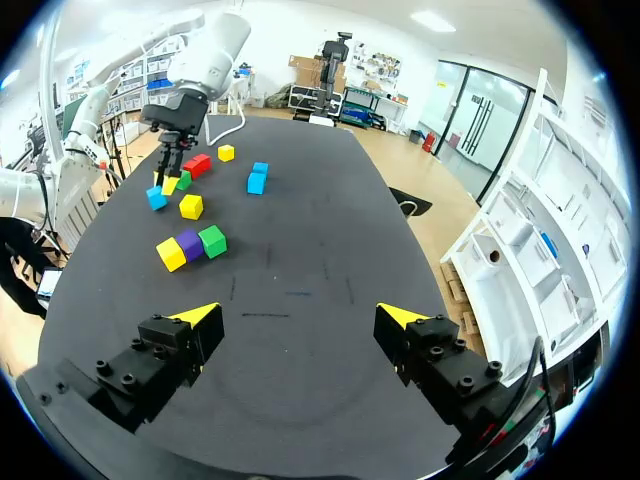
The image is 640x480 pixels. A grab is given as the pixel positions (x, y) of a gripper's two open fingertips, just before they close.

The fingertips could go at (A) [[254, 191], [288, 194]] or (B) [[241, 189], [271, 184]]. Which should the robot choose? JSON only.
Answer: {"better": "B", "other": "finger_hits_object"}

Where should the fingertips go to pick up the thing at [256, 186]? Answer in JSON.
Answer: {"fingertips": [[244, 185], [269, 188]]}

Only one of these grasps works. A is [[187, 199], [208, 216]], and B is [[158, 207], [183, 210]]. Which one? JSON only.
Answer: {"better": "A", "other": "finger_hits_object"}

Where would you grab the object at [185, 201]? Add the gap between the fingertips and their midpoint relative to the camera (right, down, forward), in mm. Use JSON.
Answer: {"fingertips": [[178, 210], [206, 213]], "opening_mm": 56, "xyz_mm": [-197, -36, 329]}

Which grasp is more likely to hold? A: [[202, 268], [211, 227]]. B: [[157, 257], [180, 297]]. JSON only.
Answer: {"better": "A", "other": "off_balance"}

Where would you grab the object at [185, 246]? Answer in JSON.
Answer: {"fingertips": [[174, 236], [197, 270]]}

